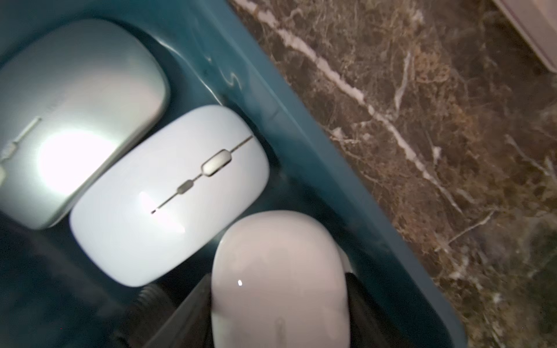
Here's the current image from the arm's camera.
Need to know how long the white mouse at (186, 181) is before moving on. ~10.6 cm.
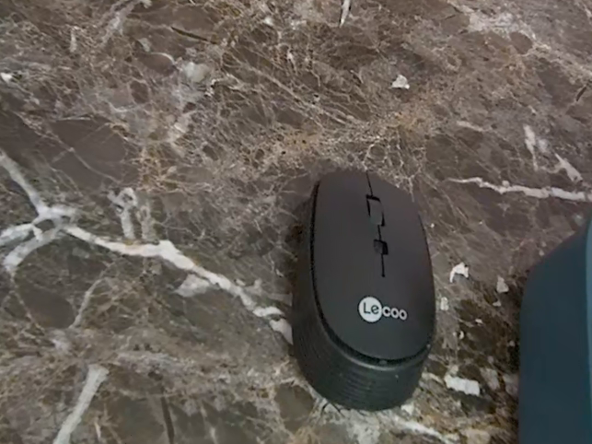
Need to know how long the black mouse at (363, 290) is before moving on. ~9.2 cm.
